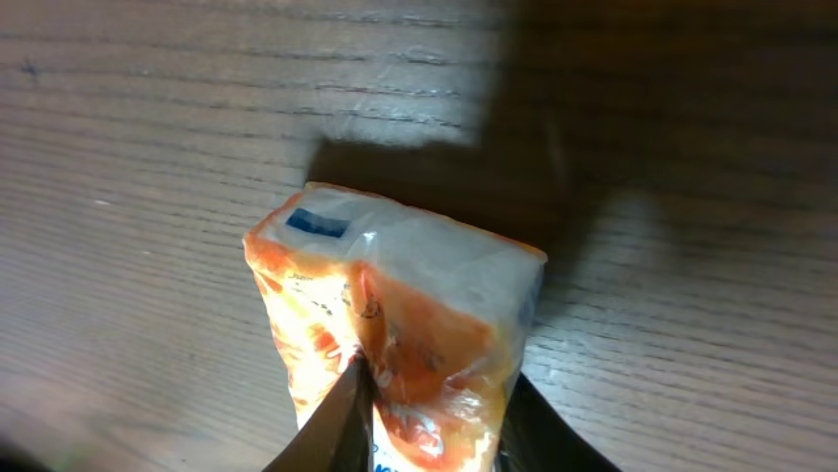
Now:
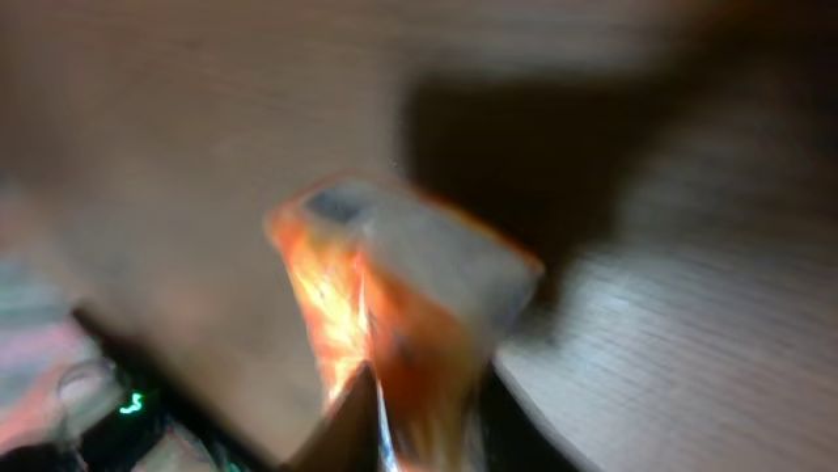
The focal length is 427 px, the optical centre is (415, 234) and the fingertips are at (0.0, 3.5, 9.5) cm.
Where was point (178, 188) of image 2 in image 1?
[27, 258]
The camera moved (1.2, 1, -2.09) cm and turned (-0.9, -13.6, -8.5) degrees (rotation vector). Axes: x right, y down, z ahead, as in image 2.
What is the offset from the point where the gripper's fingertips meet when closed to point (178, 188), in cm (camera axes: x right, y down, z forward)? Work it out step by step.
In image 1: (27, 258)
Lens distortion: small
Without the rotation = (27, 258) rotated by (0.9, 13.6, 8.5) degrees = (182, 206)
Disparity in y = 206 - 188 = 18 px
Pixels from centre = 206 - 234 = -28 px
Depth = (focal length * move down - pixels from centre * move ahead) / disparity = (427 * 1 - (-28) * (-2.09)) / 18 = (427 - 58.52) / 18 = 368.48 / 18 = 20.5 cm
Right of the camera = (x - centre x) * depth / focal length = (178 - 415) * 20.5 / 427 = -11.4 cm
Down from the camera = (y - centre y) * depth / focal length = (188 - 234) * 20.5 / 427 = -2.2 cm
From the fingertips = (right, down, depth) - fingertips = (-11.4, -2.2, 20.5) - (0.0, 3.5, 9.5) = (-11.4, -5.7, 11.0) cm
Is that point where the fingertips would close? no
